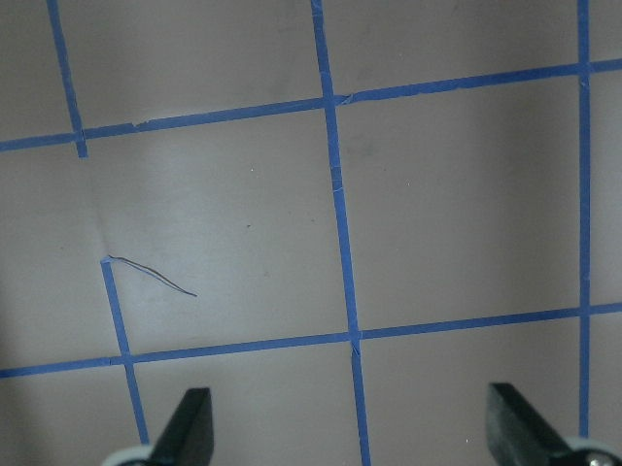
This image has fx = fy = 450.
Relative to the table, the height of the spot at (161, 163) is 0.000 meters.
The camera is 0.446 meters above the table.
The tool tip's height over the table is 0.301 meters.
